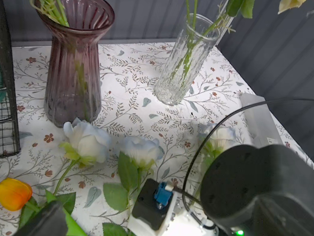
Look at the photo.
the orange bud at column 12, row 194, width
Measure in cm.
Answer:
About 4.3 centimeters, judging by the image.
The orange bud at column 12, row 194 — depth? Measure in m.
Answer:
0.275 meters from the camera.
